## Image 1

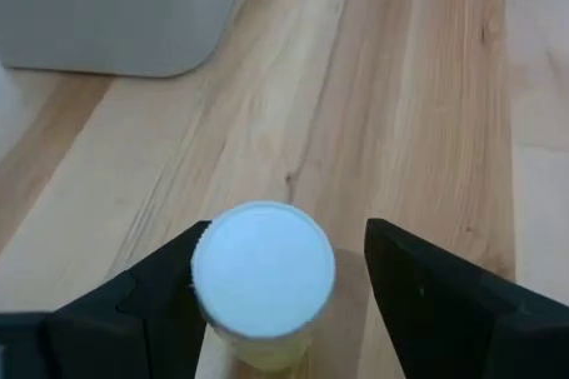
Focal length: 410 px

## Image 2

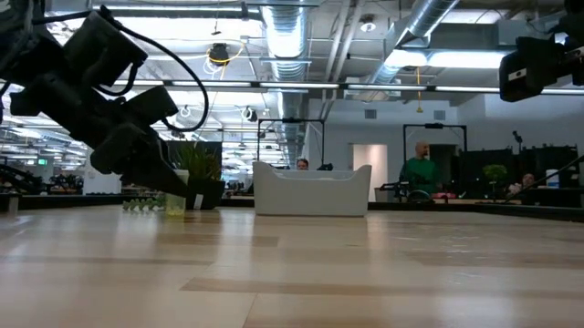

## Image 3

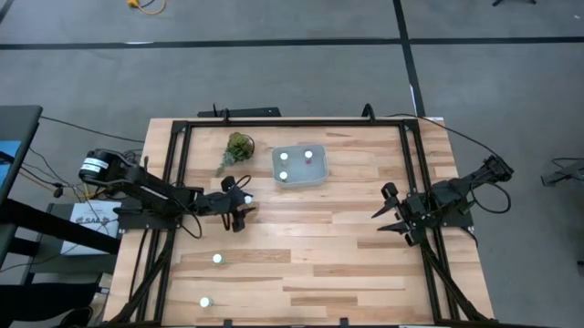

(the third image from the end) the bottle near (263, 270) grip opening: 1.1 inches
